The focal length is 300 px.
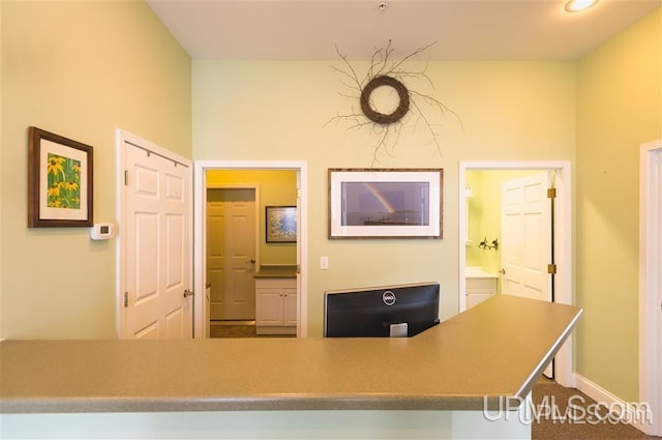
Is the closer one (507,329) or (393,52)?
(507,329)

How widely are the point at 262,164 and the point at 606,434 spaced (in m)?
3.26

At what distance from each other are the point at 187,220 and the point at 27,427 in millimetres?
1841

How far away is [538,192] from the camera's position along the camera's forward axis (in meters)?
2.94

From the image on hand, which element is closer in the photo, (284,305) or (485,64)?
(485,64)

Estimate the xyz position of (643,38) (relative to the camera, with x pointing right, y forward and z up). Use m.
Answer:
(2.18, 2.10, 1.26)

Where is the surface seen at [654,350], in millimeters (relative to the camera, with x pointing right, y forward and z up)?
(2238, 2092, -902)

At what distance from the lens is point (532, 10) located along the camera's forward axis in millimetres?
2023

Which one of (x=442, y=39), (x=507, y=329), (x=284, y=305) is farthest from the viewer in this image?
(x=284, y=305)

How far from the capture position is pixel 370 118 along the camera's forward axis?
264cm

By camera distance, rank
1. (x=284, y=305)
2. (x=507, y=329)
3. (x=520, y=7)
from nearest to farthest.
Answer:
(x=507, y=329) → (x=520, y=7) → (x=284, y=305)

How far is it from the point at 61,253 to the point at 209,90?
72.2 inches

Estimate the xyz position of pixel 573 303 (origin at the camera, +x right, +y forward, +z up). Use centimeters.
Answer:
(216, 269, -75)

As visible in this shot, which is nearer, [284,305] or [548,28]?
[548,28]

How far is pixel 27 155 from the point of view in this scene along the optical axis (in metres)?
1.15

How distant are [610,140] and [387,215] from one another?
5.94ft

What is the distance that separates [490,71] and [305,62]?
5.37ft

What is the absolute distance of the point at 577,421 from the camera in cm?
225

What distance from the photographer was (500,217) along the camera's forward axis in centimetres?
369

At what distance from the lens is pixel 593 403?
97.3 inches

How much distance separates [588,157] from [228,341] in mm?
3107

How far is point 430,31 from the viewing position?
225 centimetres

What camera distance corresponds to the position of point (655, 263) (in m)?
2.08
